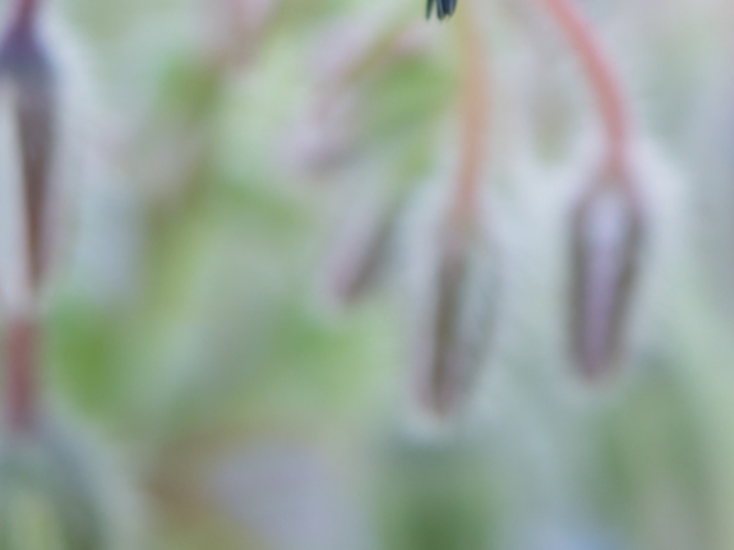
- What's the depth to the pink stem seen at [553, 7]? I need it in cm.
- 12.3 centimeters
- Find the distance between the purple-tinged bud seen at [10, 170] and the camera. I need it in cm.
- 11.8 centimeters
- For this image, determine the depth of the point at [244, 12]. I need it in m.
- 0.126 meters
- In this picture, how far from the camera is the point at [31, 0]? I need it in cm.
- 11.8 centimeters
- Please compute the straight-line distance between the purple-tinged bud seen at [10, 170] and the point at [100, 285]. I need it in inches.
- 0.6 inches
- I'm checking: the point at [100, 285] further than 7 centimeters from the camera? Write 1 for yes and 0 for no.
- 1
